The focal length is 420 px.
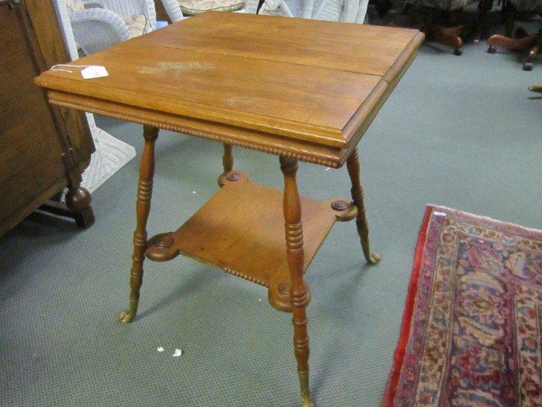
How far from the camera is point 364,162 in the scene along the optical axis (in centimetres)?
194

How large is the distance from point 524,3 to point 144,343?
309 centimetres

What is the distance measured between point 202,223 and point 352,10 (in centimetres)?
194

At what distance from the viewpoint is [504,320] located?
1.19m

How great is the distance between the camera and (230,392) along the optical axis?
3.43 feet

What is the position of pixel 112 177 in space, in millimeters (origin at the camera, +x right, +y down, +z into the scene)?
(-710, -115, 1859)

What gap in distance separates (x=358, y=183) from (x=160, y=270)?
70 cm

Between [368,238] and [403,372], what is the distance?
0.44 meters

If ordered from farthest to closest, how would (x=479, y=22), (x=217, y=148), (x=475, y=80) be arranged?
(x=479, y=22) > (x=475, y=80) > (x=217, y=148)

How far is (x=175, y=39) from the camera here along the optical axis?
1.02 m

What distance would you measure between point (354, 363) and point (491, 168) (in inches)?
48.5

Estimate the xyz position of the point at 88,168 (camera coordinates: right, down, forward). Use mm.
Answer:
(-808, -153, 1828)

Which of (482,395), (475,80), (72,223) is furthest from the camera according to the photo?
(475,80)

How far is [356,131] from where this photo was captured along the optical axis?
66 cm

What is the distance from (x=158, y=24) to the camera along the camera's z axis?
3.43 meters

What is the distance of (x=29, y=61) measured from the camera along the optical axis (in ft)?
3.81

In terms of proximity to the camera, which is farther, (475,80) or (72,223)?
(475,80)

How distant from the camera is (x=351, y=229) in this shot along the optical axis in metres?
1.55

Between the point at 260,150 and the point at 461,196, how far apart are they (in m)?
1.27

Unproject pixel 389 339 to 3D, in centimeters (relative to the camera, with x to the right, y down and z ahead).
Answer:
(33, 38, 117)

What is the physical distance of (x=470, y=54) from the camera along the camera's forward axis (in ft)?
10.5

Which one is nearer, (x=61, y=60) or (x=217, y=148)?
(x=61, y=60)
